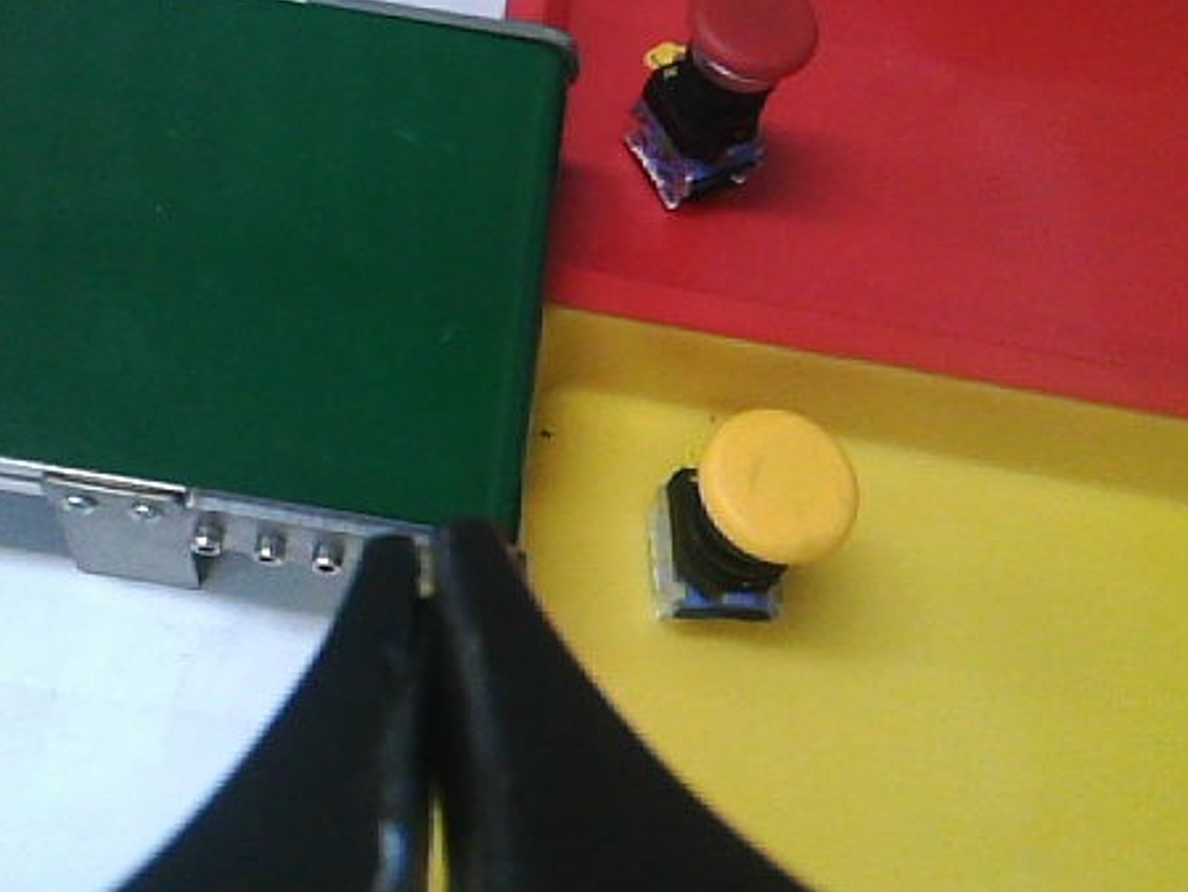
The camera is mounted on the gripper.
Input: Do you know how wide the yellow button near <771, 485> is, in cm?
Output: ~3.6 cm
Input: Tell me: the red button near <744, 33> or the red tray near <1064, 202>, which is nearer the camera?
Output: the red button
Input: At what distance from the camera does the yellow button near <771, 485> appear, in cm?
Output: ~31.0 cm
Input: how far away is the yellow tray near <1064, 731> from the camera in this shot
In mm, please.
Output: ~357 mm
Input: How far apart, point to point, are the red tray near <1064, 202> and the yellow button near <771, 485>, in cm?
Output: ~20.5 cm
